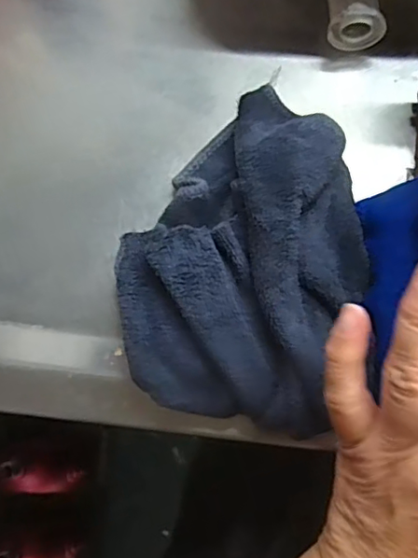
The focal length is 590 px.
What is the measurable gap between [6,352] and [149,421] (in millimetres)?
83

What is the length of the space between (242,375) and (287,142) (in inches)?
4.52

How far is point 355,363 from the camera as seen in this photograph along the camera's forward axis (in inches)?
8.86

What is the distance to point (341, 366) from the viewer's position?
22.4cm

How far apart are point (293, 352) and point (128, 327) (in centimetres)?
7.7

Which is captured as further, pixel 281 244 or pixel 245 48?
pixel 245 48

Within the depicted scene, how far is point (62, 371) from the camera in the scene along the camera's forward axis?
12.10 inches

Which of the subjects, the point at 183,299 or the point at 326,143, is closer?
the point at 183,299

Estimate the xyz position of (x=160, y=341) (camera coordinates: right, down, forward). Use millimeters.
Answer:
(-22, 28, 271)

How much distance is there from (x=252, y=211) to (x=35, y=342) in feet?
0.439

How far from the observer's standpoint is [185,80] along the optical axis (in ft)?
1.147

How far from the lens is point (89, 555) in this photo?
0.854m

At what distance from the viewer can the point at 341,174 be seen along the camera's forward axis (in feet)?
0.968

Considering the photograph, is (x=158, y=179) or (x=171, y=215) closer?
(x=171, y=215)

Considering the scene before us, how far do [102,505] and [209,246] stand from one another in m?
0.741

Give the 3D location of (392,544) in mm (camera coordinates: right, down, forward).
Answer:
(70, 101, 220)

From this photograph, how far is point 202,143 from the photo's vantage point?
0.335 metres

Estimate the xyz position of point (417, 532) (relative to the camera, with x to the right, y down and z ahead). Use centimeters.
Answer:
(7.7, 9.4, 21.4)

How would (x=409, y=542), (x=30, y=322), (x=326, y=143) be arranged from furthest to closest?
(x=30, y=322), (x=326, y=143), (x=409, y=542)

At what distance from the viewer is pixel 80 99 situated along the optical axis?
358mm

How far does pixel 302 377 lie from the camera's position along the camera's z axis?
25.9cm

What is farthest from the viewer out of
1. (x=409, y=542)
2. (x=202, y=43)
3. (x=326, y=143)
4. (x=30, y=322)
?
(x=202, y=43)

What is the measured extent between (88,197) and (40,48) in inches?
4.30
